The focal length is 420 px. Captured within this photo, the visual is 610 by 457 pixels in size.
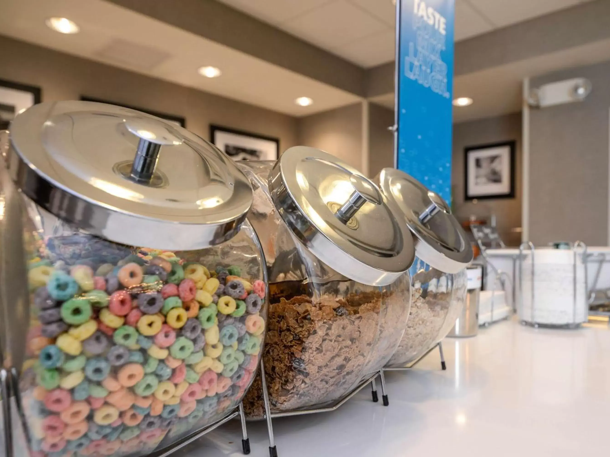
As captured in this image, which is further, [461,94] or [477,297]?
[461,94]

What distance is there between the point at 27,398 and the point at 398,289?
0.39 m

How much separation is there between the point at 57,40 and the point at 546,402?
3020 mm

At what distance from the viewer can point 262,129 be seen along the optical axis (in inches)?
159

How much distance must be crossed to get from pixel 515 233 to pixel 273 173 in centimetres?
418

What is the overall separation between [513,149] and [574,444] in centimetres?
420

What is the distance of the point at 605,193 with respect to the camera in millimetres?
3015

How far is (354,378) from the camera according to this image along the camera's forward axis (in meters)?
0.49

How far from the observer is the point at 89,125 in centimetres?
33

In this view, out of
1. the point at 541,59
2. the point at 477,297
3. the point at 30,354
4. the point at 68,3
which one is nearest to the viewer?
the point at 30,354

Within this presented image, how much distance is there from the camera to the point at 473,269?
1.02m

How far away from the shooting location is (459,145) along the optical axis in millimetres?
4528

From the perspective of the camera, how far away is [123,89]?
301cm

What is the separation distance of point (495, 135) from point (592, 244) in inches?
62.0

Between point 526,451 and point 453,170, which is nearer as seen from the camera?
point 526,451

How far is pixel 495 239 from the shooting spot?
9.27ft

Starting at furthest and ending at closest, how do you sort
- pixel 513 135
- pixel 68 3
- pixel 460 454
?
pixel 513 135
pixel 68 3
pixel 460 454

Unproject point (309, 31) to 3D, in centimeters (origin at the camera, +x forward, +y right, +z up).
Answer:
(309, 3, 144)

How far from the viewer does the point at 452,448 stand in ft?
1.46

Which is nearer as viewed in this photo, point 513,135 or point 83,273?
point 83,273

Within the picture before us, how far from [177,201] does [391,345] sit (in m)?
0.35

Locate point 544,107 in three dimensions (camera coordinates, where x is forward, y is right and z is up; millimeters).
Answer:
(3230, 1822, 924)

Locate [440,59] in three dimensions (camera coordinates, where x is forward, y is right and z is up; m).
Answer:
(1.20, 0.39, 0.48)
